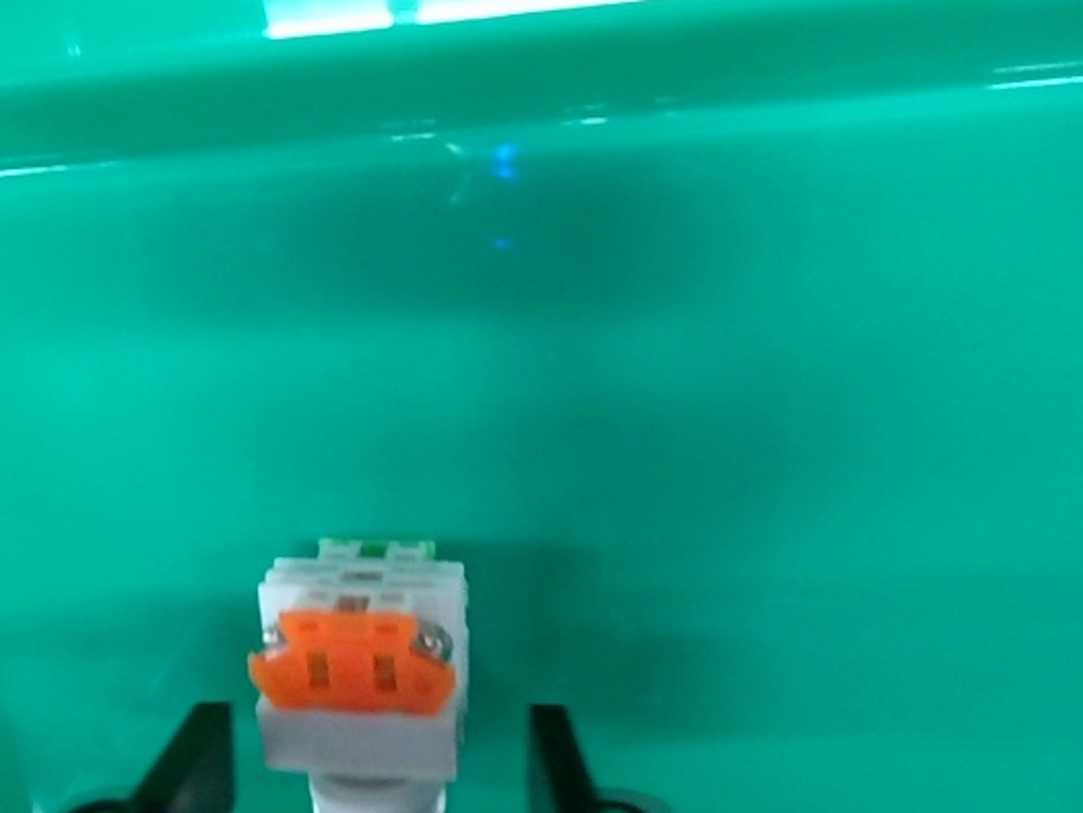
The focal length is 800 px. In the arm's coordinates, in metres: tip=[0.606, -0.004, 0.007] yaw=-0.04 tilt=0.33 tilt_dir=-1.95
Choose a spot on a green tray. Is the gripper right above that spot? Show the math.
Green tray: pixel (423, 205)
Going straight down, the gripper lands at: (379, 742)
Offset right in the picture ≈ 0.011 m
Offset up in the picture ≈ 0.106 m
Picture right, in the arm's axes = (cos(yaw), sin(yaw)) = (cos(-0.04), sin(-0.04)) = (0.999, -0.040)
Picture up, in the arm's axes = (-sin(yaw), cos(yaw)) = (0.040, 0.999)
Move = offset right * picture right + offset up * picture up = 0.011 * (0.999, -0.040) + 0.106 * (0.040, 0.999) = (0.015, 0.105) m
New position = tip + move = (0.606, -0.004) + (0.015, 0.105) = (0.621, 0.101) m
Distance to move = sqrt(0.015^2 + 0.105^2) = 0.106 m
Lined up (within 0.02 m)? 0.106 >= 0.02, so no
